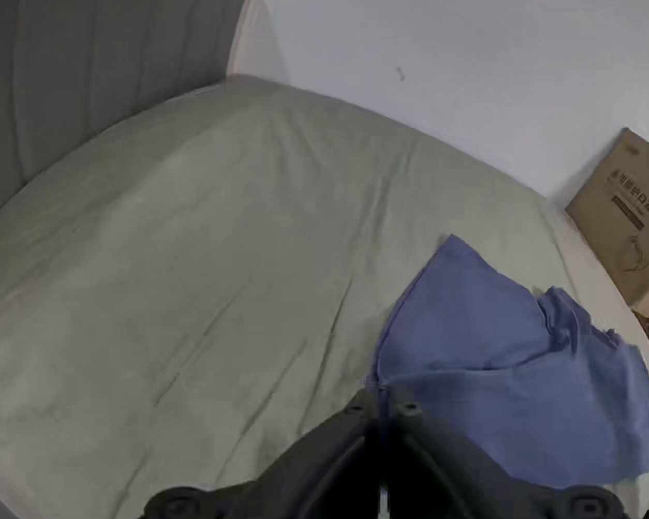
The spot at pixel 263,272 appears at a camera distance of 325mm.
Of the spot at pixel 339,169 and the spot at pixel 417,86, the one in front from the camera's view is the spot at pixel 339,169.
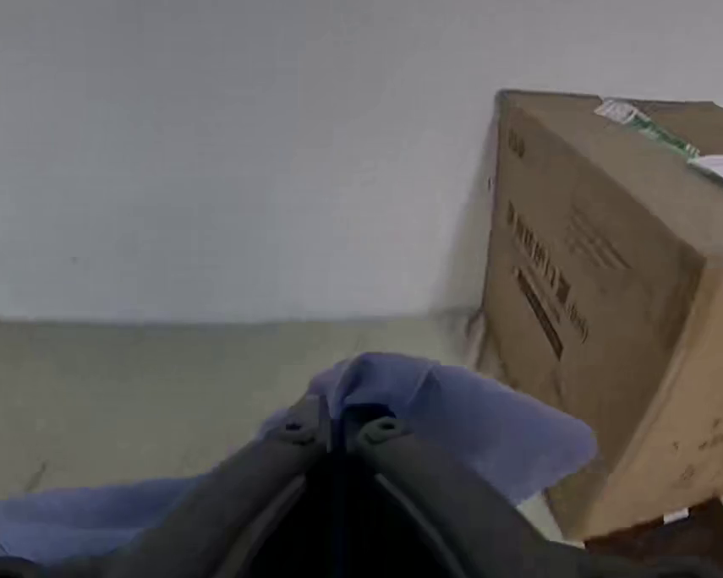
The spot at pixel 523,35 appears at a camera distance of 778mm.
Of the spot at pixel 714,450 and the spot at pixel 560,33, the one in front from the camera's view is the spot at pixel 714,450.
